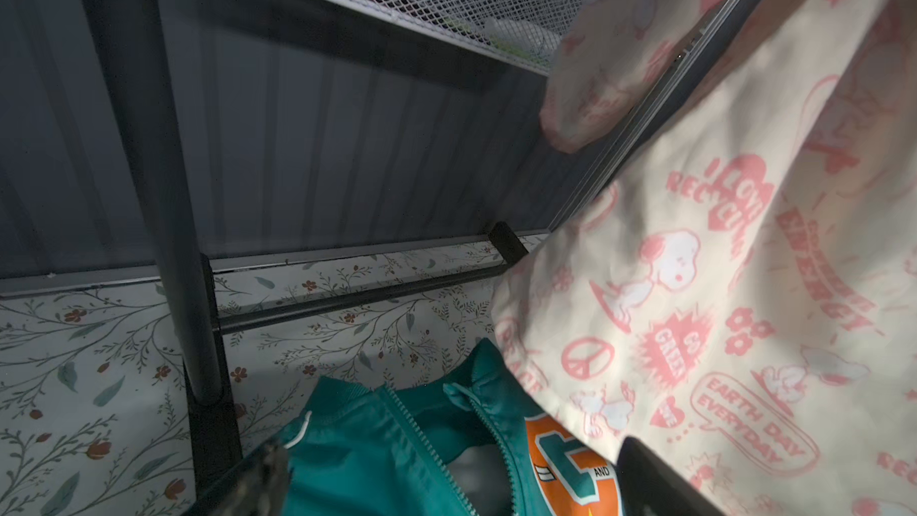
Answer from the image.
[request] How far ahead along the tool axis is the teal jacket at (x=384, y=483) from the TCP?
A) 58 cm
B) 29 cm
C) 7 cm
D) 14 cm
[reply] C)
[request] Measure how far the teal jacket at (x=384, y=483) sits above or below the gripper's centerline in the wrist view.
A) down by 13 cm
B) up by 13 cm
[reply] A)
